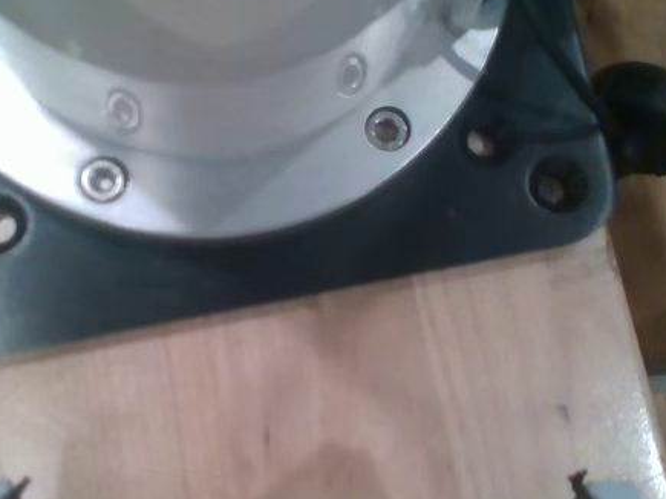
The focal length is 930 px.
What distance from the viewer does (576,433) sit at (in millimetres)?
186

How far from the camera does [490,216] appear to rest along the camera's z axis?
18.7 centimetres

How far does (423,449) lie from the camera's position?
0.600 ft

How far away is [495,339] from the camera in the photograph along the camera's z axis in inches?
7.38

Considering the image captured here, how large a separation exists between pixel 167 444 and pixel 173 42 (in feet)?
0.284

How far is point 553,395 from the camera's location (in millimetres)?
187

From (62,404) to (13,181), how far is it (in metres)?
0.043

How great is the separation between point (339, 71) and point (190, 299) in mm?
54

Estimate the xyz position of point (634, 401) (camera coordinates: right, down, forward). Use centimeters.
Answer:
(6.0, 3.0, 18.8)

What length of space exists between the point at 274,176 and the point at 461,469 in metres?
0.068

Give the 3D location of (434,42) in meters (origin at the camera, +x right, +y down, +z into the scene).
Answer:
(0.019, -0.039, 0.179)

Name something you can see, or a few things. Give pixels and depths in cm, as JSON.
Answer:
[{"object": "bolted metal flange", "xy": [210, 169], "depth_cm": 17.2}, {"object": "black base plate", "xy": [290, 244], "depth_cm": 18.1}]

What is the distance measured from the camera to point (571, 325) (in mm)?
189

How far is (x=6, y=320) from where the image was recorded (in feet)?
0.572

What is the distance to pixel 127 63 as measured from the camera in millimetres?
130

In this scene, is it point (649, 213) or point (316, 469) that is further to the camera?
point (649, 213)

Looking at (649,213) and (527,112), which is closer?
(527,112)

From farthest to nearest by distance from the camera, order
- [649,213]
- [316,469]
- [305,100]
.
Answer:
[649,213]
[316,469]
[305,100]
